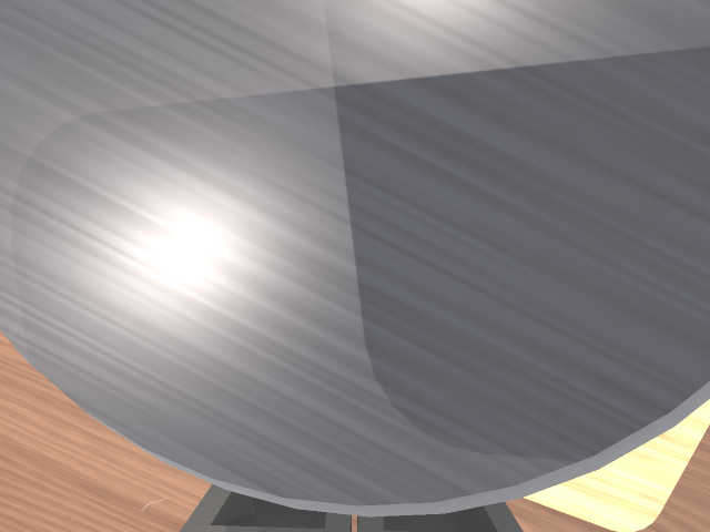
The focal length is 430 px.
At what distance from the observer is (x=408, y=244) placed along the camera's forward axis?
1.9cm

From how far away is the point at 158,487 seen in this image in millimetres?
184

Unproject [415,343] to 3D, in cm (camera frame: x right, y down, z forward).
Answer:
(0.3, 0.4, 2.0)

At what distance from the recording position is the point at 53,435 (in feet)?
0.61

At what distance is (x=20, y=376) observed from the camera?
182 mm

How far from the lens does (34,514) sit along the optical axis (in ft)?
0.64

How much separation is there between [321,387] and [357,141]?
0.01 meters

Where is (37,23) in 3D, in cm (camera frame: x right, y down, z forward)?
(-1.4, -1.1, 1.9)

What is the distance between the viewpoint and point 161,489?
18.4 centimetres

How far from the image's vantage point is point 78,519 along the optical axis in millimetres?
192

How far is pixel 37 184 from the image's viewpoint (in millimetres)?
21

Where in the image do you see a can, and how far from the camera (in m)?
(362, 236), 0.019 m
